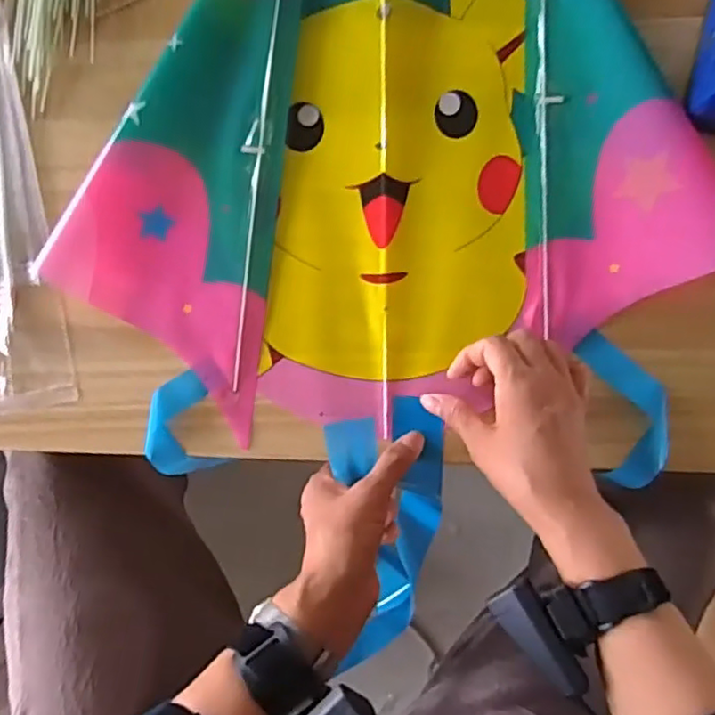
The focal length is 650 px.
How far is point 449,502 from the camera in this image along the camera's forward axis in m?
1.04

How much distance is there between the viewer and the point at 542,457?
1.322 feet

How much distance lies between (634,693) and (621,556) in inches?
2.95

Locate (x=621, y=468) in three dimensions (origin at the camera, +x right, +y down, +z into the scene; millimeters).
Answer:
(201, 87, 487)

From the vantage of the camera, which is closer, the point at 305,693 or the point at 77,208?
the point at 305,693

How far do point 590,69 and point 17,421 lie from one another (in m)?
0.51

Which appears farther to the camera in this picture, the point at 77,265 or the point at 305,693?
the point at 77,265

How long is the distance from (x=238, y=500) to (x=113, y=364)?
353 millimetres

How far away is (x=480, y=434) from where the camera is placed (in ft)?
1.44

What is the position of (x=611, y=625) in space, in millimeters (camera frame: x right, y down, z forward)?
(145, 154, 360)

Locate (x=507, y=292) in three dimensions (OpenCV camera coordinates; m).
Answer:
(0.113, -0.046, 0.495)

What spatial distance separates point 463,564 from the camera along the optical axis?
1017 mm

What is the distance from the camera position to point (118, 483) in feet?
1.77

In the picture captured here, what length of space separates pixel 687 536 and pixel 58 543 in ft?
1.66

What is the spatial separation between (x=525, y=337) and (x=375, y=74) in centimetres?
23.3

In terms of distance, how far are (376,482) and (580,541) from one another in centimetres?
13.9

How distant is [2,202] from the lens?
1.710ft

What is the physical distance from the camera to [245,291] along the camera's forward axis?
502 millimetres

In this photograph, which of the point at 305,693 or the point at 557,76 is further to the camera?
the point at 557,76

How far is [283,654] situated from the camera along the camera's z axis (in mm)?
373

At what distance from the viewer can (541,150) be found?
0.51 metres
